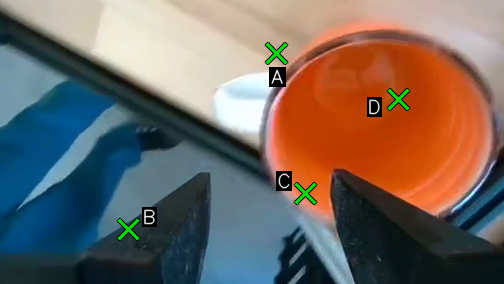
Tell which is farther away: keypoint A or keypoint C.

Keypoint A

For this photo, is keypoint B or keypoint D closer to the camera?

Keypoint B

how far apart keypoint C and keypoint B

About 10.1 cm

